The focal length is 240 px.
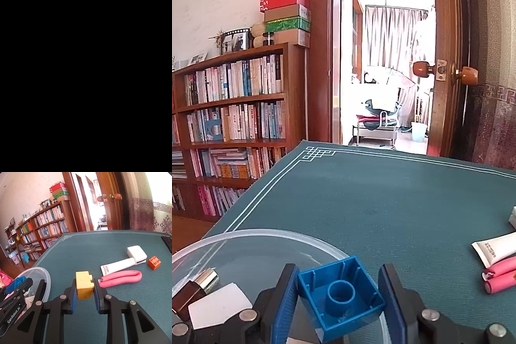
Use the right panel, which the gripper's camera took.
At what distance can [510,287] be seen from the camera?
19.1 cm

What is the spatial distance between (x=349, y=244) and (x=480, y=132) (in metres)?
0.693

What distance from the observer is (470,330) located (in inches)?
2.52

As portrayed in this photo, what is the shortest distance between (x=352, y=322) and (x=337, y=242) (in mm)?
181

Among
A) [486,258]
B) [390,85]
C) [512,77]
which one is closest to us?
[486,258]

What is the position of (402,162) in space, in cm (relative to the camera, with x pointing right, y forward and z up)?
(12.4, 49.3, 2.2)

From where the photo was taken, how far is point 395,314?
7.9cm

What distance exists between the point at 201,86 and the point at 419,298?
159.0cm

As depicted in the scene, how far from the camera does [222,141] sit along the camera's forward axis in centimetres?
131.0

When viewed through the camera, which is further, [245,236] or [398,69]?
[398,69]

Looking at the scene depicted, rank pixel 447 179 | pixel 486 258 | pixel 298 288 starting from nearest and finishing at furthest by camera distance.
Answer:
1. pixel 298 288
2. pixel 486 258
3. pixel 447 179

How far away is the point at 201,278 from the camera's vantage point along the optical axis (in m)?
0.179

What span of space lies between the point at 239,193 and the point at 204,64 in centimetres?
86.9

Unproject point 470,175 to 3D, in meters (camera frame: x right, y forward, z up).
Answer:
(0.270, 0.452, 0.002)

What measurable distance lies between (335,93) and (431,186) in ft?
3.738

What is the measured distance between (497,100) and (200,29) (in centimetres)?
175.9

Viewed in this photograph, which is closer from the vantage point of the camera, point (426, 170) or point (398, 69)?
point (426, 170)

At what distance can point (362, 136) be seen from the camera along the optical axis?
128.54 inches

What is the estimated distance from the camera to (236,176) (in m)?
1.404

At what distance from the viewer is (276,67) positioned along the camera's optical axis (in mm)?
1130

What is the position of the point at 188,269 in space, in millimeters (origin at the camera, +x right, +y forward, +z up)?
(-160, 186, -93)

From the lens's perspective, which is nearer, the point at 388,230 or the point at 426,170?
the point at 388,230

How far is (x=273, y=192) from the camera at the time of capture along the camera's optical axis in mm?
375
